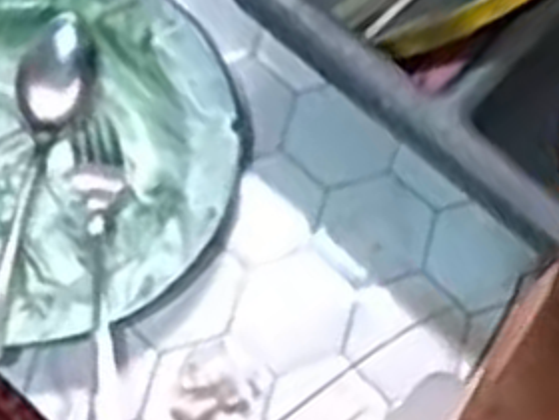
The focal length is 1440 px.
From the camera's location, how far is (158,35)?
767 mm

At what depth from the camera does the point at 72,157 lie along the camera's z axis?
768mm

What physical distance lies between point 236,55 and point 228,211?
4.04 inches

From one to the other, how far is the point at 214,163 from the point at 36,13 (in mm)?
133

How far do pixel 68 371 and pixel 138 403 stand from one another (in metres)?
0.040

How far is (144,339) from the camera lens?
73.7cm

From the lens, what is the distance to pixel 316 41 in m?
0.699

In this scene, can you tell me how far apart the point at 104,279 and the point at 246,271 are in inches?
3.00

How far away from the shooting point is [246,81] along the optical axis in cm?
79.2

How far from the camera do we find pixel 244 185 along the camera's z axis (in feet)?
2.501

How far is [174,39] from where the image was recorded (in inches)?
30.09

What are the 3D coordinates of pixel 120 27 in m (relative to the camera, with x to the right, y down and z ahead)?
(-0.085, -0.098, 0.775)

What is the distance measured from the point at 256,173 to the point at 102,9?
121mm

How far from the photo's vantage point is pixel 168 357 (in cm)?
72.8

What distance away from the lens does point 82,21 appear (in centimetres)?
77.6

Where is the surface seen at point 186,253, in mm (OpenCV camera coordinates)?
(-47, 22, 723)

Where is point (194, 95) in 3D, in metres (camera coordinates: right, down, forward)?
(-0.044, -0.060, 0.751)
